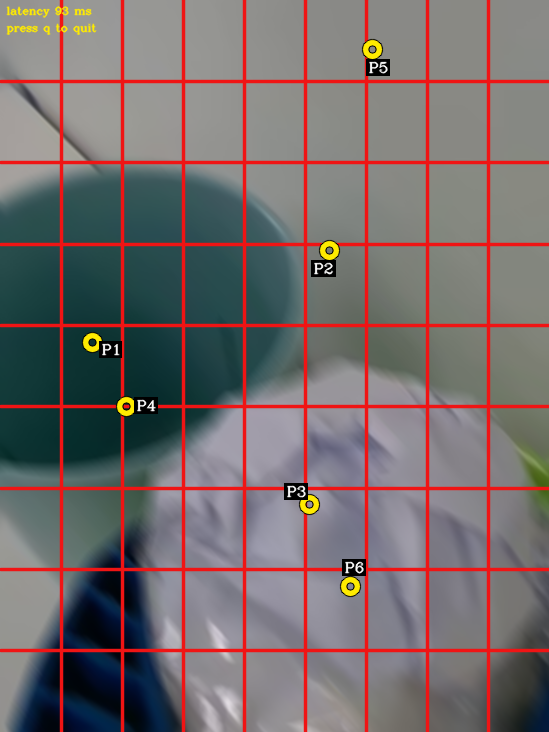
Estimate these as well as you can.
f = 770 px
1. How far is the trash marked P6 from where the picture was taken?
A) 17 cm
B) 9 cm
B
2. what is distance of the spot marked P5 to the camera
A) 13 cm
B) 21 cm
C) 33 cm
C
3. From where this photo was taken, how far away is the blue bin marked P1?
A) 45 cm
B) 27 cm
A
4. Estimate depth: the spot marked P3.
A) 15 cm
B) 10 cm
B
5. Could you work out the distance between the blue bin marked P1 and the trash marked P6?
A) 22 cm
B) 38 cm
B
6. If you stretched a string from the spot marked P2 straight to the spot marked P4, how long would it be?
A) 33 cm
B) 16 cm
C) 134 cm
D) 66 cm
B
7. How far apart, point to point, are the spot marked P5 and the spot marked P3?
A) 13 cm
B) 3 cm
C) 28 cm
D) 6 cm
C
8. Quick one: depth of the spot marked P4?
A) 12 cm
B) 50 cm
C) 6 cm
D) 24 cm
B
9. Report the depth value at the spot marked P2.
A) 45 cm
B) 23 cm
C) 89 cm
A
